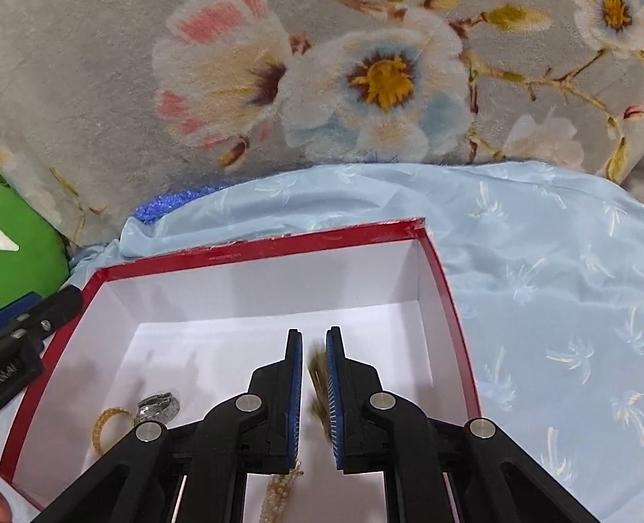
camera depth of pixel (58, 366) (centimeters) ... 21.3
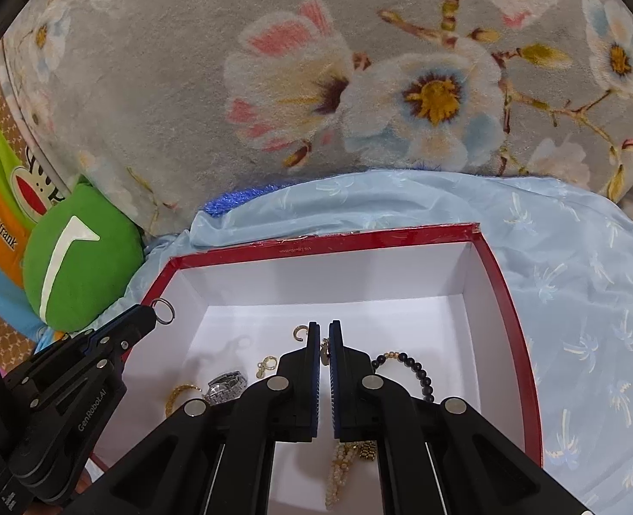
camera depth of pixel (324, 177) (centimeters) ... 37.4
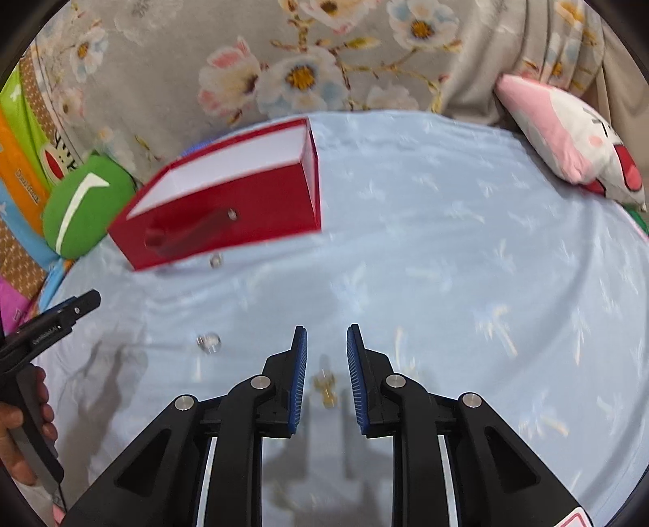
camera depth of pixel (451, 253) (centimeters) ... 23.4
